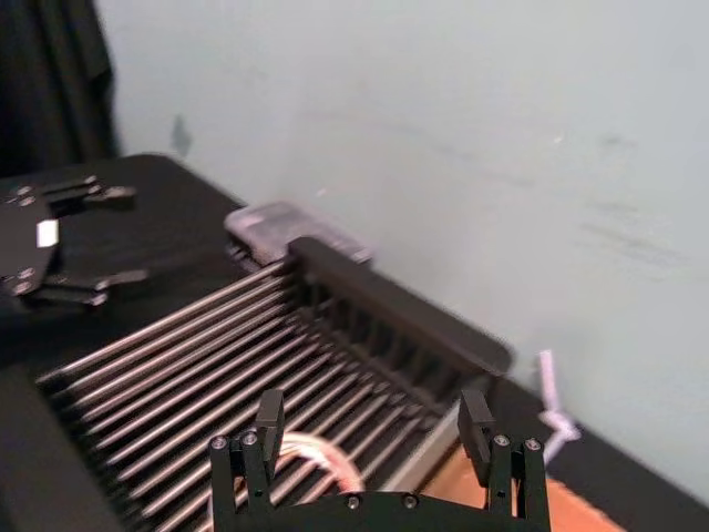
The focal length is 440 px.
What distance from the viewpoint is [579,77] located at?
279 millimetres

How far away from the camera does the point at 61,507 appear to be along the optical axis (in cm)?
19.3

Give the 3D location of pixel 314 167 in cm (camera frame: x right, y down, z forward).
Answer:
(-5.0, -12.1, 50.4)

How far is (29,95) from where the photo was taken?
2.476ft

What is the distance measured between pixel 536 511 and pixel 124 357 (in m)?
0.273

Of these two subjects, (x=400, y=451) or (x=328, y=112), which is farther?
(x=328, y=112)

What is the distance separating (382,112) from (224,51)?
272 mm

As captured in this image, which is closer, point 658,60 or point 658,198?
point 658,60

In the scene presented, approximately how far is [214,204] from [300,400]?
1.259 ft

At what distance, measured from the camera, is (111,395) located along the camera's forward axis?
305mm

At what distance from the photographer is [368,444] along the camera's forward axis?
12.51 inches

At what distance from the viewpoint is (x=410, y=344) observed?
357mm

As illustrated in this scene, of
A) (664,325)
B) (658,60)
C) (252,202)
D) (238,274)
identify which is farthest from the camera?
(252,202)

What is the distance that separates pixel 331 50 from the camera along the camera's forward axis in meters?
0.418

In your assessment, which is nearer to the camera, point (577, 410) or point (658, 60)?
point (658, 60)

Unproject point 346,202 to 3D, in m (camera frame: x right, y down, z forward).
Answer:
(-0.012, -0.078, 0.486)

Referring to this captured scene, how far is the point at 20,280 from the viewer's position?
259 mm

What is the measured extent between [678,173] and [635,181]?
2.3 cm

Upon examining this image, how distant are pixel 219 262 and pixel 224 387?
20.4 centimetres

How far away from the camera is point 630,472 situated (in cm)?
32.9

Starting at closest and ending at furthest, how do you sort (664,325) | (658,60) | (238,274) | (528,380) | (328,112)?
(658,60) → (664,325) → (528,380) → (328,112) → (238,274)

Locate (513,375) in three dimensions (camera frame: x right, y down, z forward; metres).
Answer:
(0.147, 0.096, 0.408)

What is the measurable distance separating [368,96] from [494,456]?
13.62 inches
